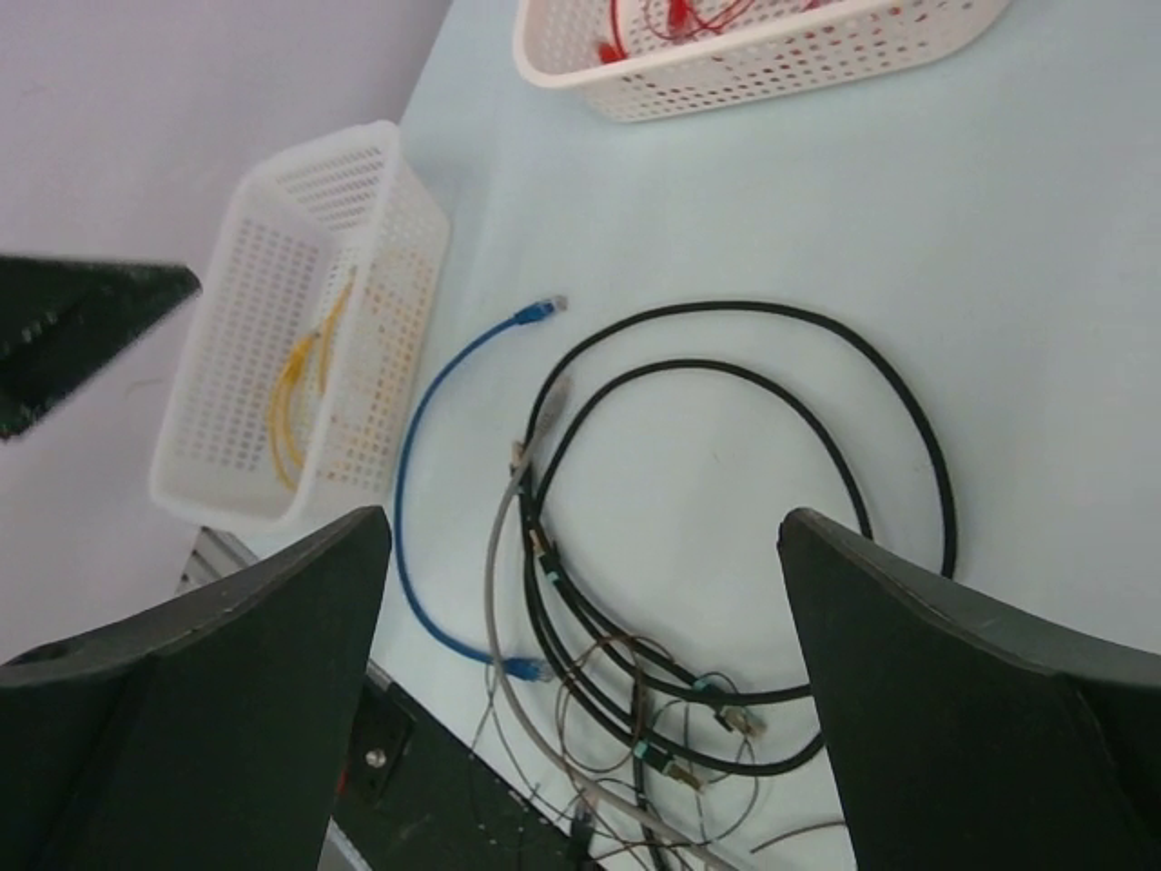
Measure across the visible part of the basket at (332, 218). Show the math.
Physical span: about 34.9 cm
Opposite edges: (256, 532), (357, 127)
Apparent span = sqrt((357 - 256)^2 + (532 - 127)^2) = 417 px
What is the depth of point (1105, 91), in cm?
36.5
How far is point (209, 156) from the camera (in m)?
0.686
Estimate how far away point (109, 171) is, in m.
0.632
